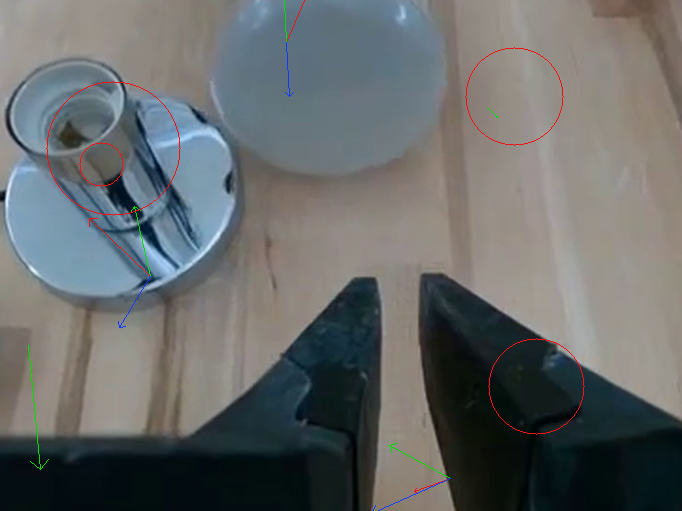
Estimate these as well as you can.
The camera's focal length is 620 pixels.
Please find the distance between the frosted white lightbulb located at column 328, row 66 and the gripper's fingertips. It's 14.7 cm.
